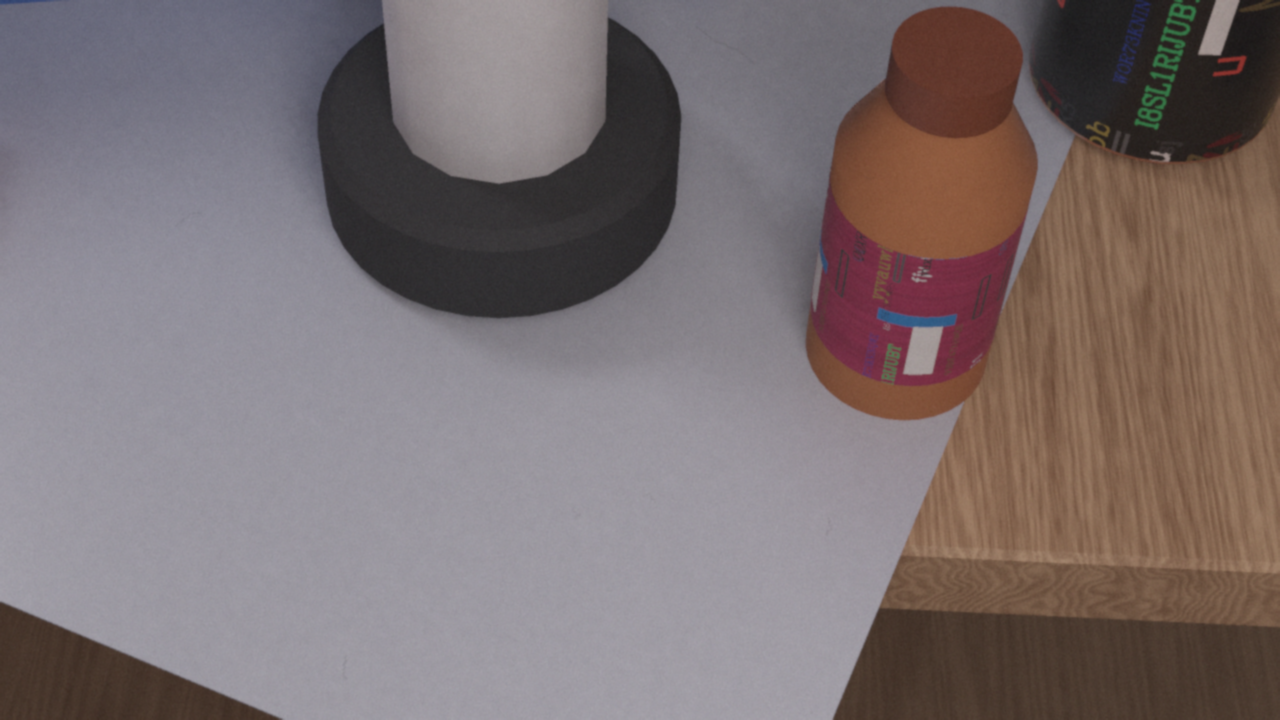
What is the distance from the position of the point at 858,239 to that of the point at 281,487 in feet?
0.52

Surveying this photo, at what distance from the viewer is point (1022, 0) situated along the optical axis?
636mm

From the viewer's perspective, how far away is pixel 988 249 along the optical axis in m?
0.48

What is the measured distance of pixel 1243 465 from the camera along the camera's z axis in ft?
1.73

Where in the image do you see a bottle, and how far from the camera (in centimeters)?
(922,220), 47.4 centimeters

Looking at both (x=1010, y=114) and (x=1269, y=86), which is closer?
(x=1010, y=114)

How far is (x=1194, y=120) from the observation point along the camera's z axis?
57.5cm

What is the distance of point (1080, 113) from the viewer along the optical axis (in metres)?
0.59

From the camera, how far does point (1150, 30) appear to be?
553mm

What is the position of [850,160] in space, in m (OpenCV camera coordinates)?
(0.050, -0.047, 0.482)

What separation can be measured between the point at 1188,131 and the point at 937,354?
0.401ft

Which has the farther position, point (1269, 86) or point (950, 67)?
point (1269, 86)

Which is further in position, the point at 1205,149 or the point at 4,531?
the point at 1205,149

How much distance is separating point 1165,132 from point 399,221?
220mm

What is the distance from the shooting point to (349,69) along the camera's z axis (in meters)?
0.56

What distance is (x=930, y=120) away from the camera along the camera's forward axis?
461mm

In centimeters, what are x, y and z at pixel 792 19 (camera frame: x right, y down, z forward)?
(4.7, -10.5, 62.8)

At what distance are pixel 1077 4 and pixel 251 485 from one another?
262mm
